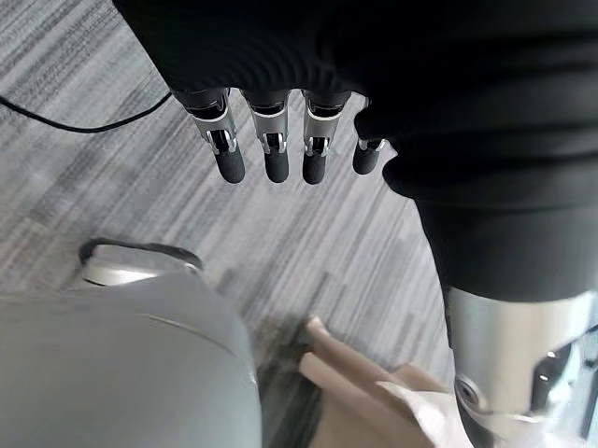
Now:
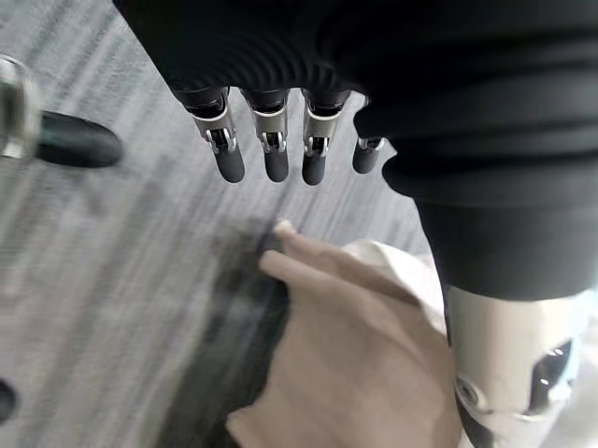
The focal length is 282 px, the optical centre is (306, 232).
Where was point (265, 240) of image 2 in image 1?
[298, 334]
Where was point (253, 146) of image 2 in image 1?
[294, 254]
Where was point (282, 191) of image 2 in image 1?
[315, 291]
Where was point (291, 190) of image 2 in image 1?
[323, 290]
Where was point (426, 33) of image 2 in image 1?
on the gripper
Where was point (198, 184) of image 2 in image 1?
[249, 288]
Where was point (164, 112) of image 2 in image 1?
[230, 232]
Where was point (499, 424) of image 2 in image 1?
on the gripper
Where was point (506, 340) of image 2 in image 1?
on the gripper
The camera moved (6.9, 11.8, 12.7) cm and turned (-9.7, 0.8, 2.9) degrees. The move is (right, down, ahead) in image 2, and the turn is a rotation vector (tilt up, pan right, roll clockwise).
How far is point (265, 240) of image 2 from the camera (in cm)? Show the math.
Match in image 1: (298, 334)
Lens distortion: small
With the camera's turn undone = (298, 334) rotated by (9.7, -0.8, -2.9) degrees = (298, 283)
Shift in y = 283 - 240 = 43 px
Pixels from centre = 283 - 232 = 51 px
Depth = (focal length * move down - pixels from centre * move ahead) / shift = (282 * 11.8 - 51 * 12.7) / 43 = (3327.6 - 647.7) / 43 = 2679.9 / 43 = 62.3 cm
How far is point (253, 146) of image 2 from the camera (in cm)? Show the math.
Match in image 1: (294, 254)
Lens distortion: small
With the camera's turn undone = (294, 254) rotated by (9.7, -0.8, -2.9) degrees = (290, 207)
Shift in y = 207 - 146 = 61 px
Pixels from centre = 207 - 232 = -25 px
Depth = (focal length * move down - pixels from centre * move ahead) / shift = (282 * 11.8 - (-25) * 12.7) / 61 = (3327.6 - (-317.5)) / 61 = 3645.1 / 61 = 59.8 cm
